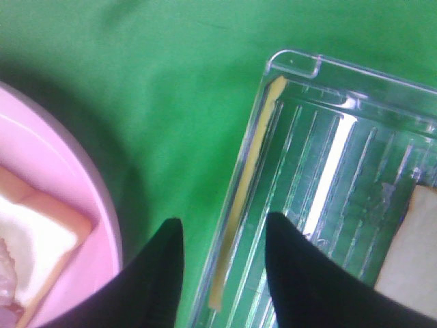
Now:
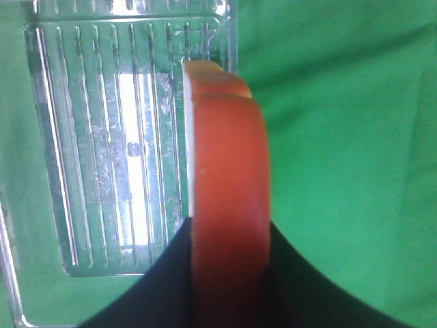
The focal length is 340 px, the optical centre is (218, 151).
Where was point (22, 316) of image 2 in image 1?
out of view
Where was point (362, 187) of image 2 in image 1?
out of view
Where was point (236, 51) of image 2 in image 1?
out of view
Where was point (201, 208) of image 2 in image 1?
moved
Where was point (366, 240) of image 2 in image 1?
out of view
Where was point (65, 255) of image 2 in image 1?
out of view
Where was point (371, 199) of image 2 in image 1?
out of view
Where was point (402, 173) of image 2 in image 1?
out of view
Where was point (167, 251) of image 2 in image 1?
on the gripper
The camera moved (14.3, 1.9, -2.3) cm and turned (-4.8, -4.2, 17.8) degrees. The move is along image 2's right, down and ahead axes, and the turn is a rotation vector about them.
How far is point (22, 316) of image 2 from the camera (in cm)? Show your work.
Same point in image 1: out of view, so can't triangulate
Estimated depth ~ 26.1 cm
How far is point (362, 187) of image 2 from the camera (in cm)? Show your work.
Same point in image 1: out of view, so can't triangulate
Estimated depth ~ 23.1 cm
